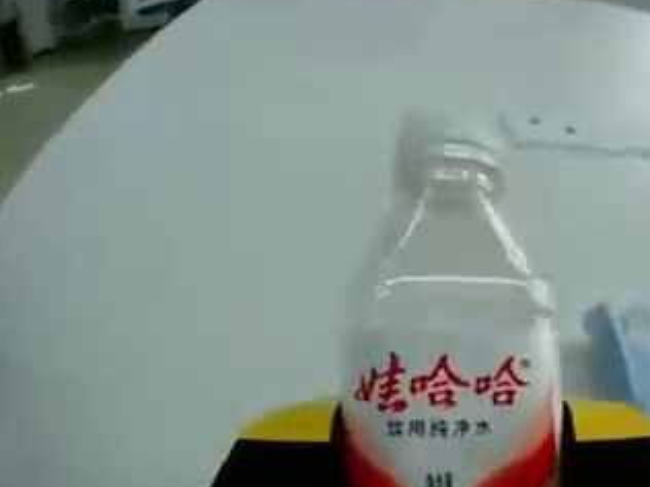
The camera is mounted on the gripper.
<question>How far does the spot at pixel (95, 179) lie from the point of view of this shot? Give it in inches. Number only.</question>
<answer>12.9</answer>
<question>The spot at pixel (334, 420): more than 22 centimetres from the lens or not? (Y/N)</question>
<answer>N</answer>
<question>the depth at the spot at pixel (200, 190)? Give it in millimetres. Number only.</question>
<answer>306</answer>
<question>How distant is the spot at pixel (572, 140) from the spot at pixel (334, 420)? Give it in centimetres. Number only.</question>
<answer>32.9</answer>
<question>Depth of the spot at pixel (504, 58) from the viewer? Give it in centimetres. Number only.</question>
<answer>43.9</answer>
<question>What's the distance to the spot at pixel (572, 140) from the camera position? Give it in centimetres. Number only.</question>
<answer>31.8</answer>
